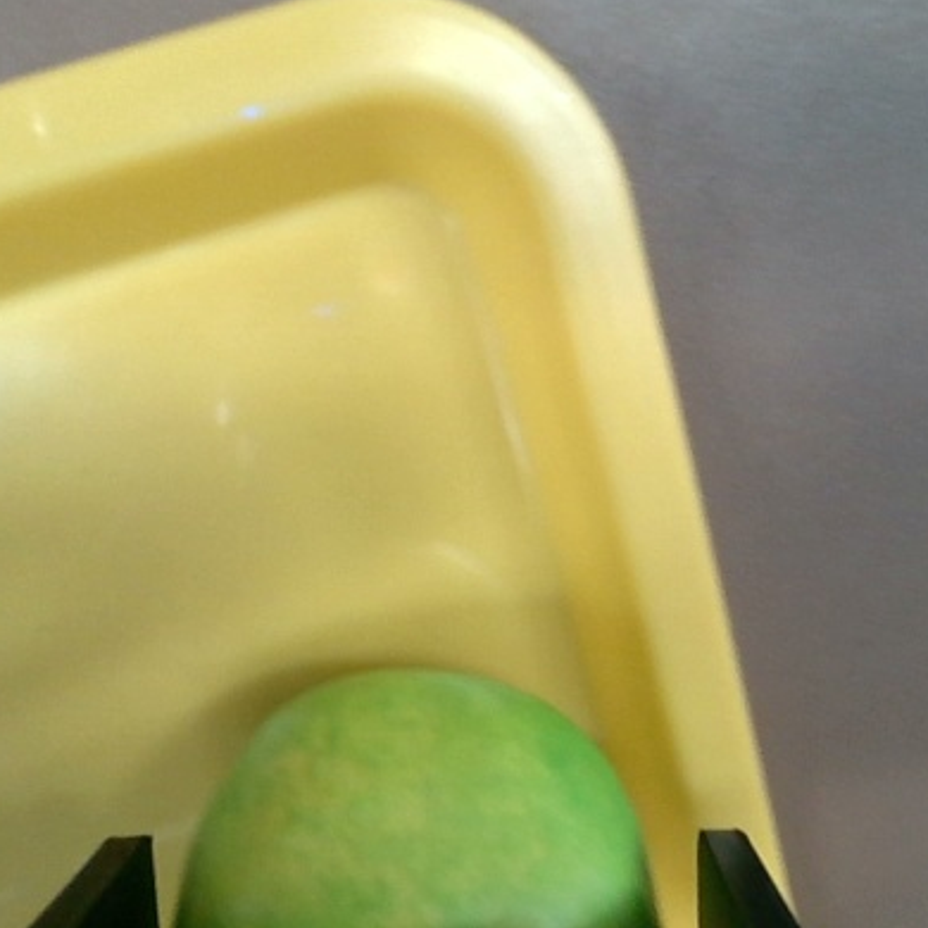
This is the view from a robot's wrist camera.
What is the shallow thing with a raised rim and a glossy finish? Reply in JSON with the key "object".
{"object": "tray"}
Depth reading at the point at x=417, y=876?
4.8 in
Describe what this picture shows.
A close-up view shows a rounded green object, mottled with yellow, in the corner of a yellow tray on a grey surface, with dark gripper tips at the bottom edge.
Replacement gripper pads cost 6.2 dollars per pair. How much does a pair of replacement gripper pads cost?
6.2 dollars
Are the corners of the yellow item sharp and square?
No, the corner that can be seen is rounded.
